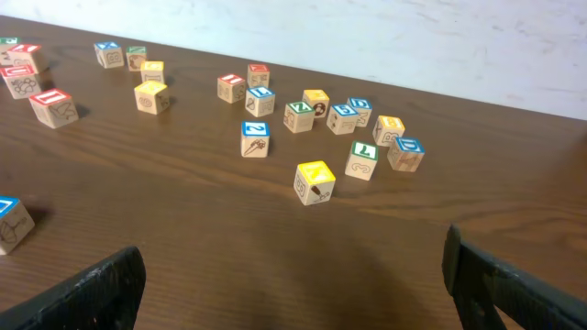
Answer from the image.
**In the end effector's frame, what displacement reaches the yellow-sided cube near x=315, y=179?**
2.2 cm right, then 6.3 cm down, then 18.7 cm forward

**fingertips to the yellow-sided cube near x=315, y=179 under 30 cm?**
yes

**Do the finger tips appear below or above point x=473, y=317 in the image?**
above

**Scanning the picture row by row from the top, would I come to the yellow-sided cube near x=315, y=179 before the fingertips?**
yes

